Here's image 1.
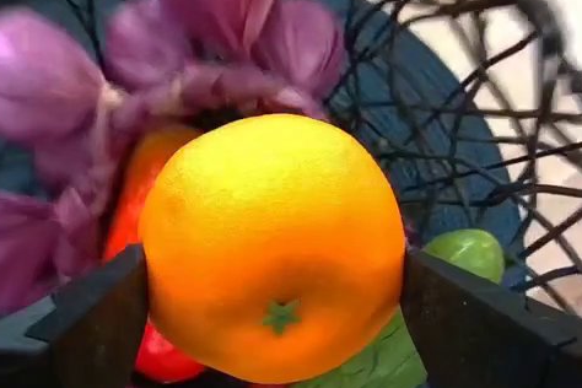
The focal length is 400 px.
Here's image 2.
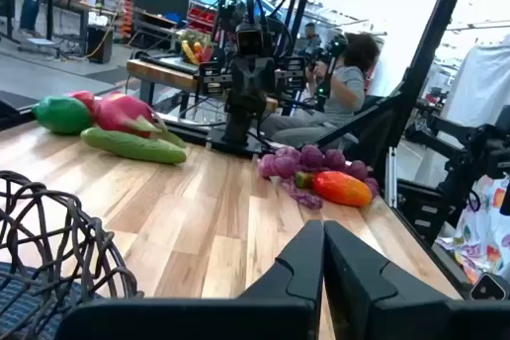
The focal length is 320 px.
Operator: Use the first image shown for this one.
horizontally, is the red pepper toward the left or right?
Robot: left
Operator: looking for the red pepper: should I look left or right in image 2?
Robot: right
